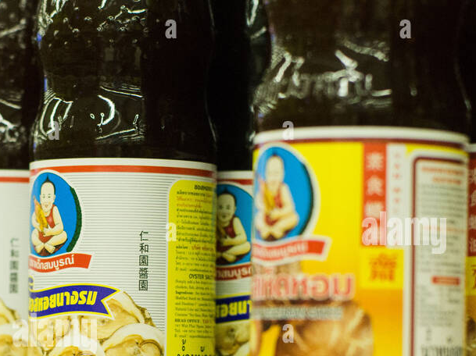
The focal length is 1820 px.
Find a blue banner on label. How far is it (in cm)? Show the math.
Pixel: (71, 300)
Edges: (30, 304), (116, 291)
Apparent span = sqrt((116 - 30)**2 + (304 - 291)**2) = 87 px
Real span ~ 3.3 cm
Distance from the camera = focal length * real span / apparent span = 1820 * 3.3 / 87 = 69.0 cm
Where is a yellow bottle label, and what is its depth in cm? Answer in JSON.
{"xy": [358, 267], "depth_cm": 60.3}
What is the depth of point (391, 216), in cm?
60.2
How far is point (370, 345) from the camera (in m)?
0.602
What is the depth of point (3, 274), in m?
0.734
